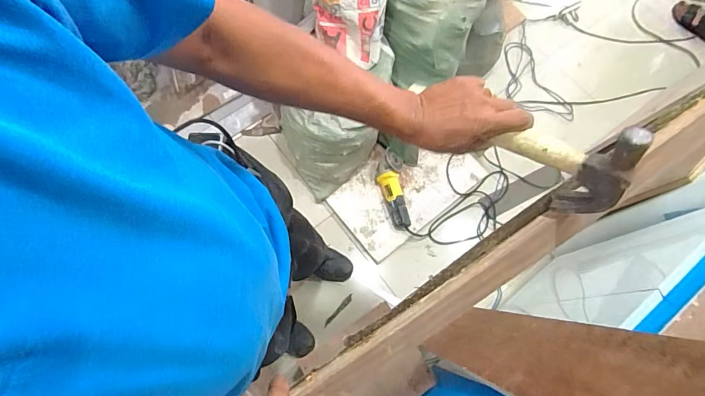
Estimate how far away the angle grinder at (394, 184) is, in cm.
144.5
